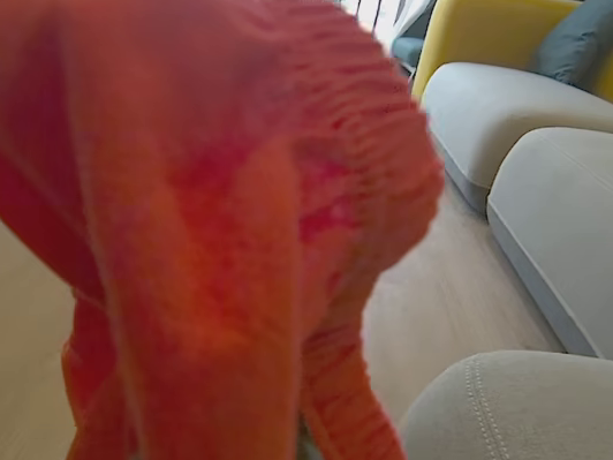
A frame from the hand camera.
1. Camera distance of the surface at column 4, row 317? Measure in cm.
96.9 cm
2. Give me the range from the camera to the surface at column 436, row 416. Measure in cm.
48.9 cm
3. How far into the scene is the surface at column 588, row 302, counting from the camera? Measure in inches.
42.5 in
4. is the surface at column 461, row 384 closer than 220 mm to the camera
no
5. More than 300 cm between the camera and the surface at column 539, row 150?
no
